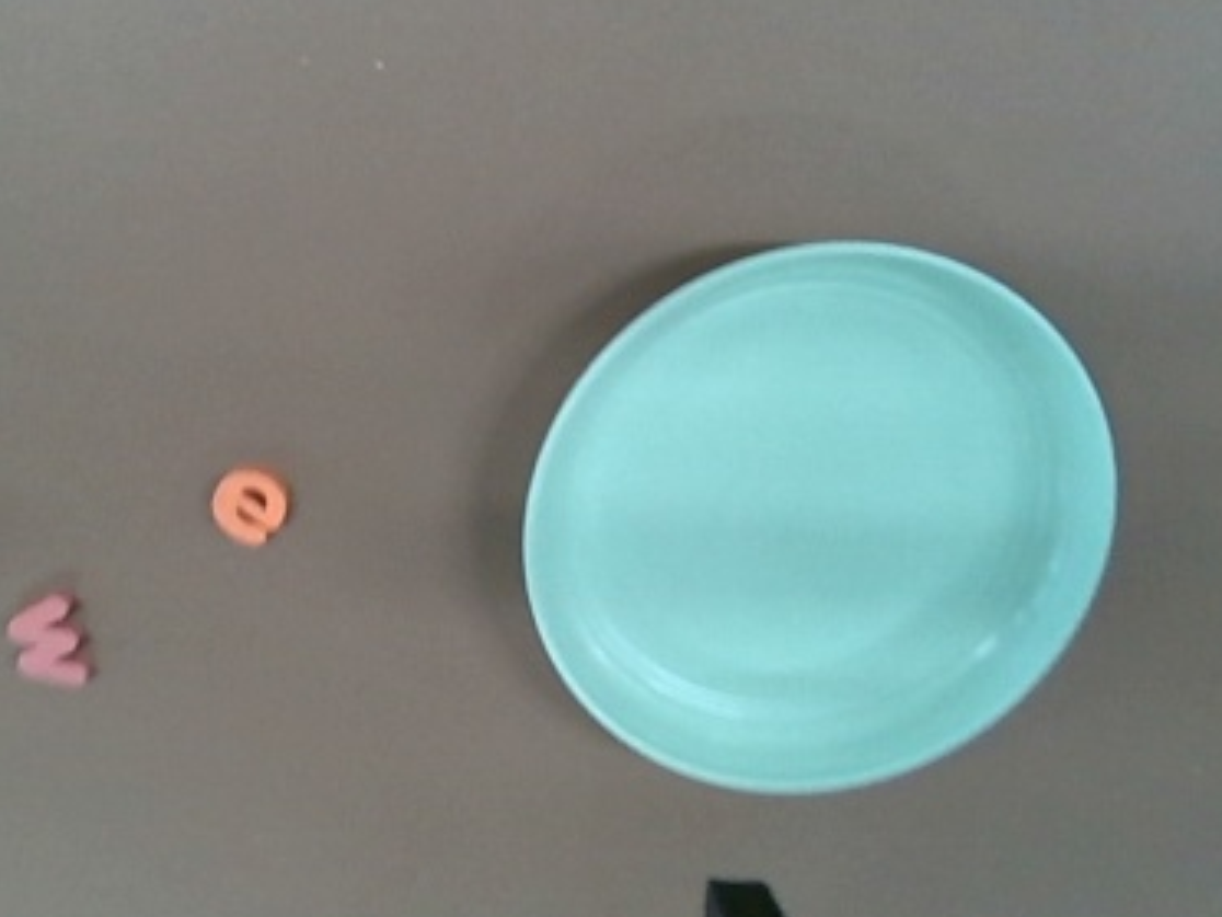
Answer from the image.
Question: how wide the round mint-green plate is? Report lengths in millimetres. Reply in plain English.
Answer: Close to 197 mm.

